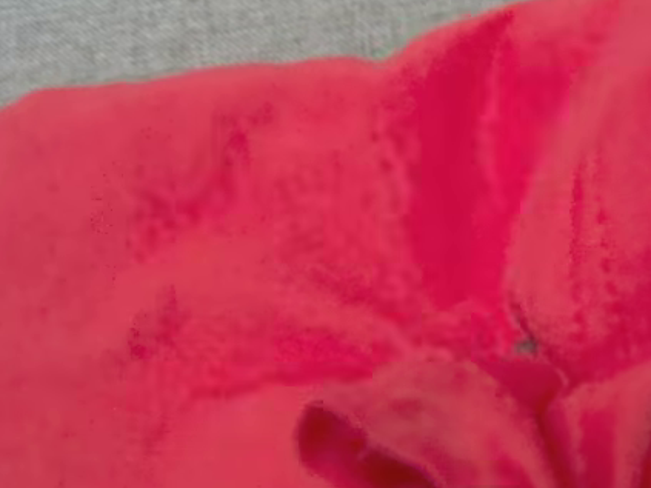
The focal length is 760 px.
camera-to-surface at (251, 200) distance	14 centimeters
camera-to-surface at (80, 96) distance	15 centimeters
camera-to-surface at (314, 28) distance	15 centimeters
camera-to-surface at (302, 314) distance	13 centimeters
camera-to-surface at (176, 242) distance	14 centimeters
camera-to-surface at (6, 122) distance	16 centimeters
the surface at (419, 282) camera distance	12 centimeters
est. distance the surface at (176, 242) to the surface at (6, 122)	4 centimeters
